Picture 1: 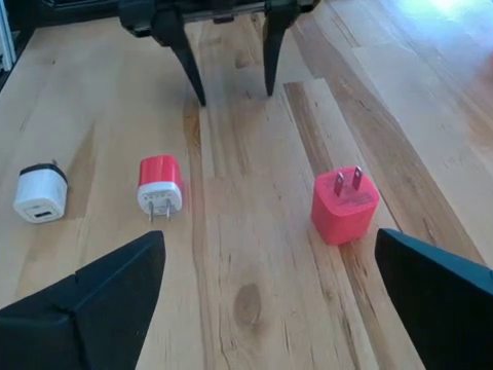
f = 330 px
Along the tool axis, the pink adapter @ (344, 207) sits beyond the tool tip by 8.7 centimetres.
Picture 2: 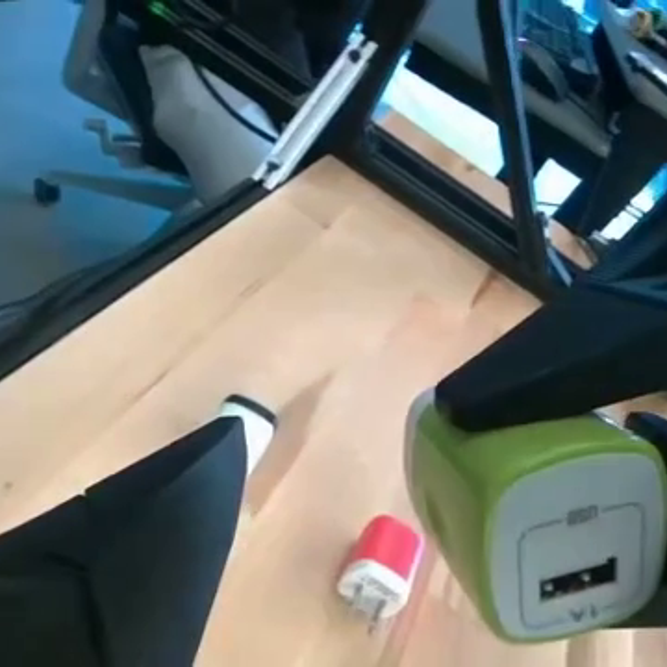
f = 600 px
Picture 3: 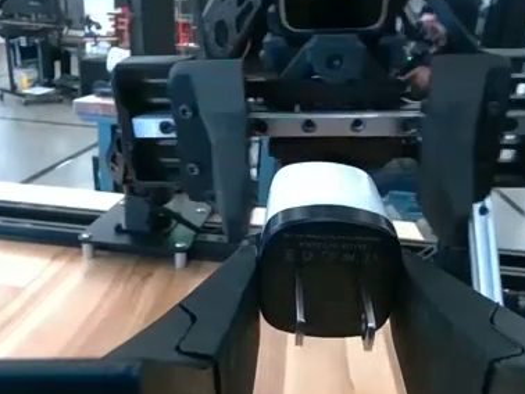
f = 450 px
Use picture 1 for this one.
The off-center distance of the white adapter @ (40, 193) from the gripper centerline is 16.0 centimetres left.
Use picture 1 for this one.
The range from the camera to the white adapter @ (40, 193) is 24.0 centimetres.
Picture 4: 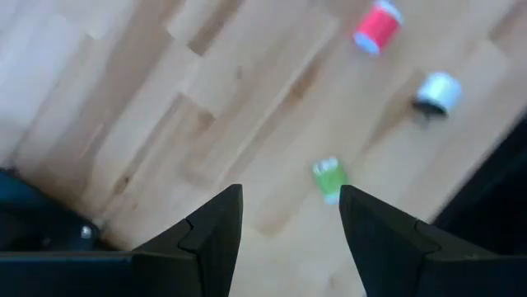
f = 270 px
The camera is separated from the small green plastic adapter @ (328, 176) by 28.7 centimetres.
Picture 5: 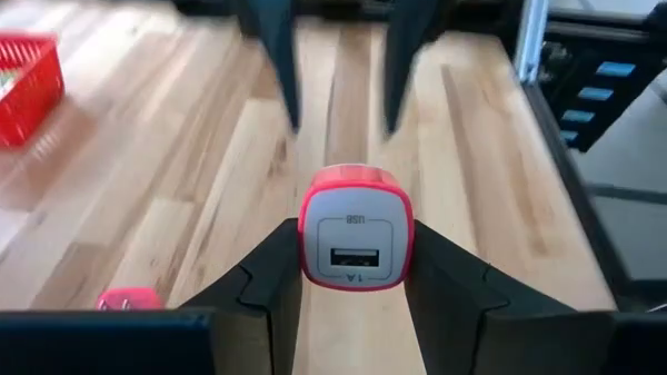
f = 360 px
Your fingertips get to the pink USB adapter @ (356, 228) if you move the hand 0.1 centimetres right, 1.2 centimetres up and 1.6 centimetres back.
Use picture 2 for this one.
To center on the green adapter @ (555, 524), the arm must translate right.
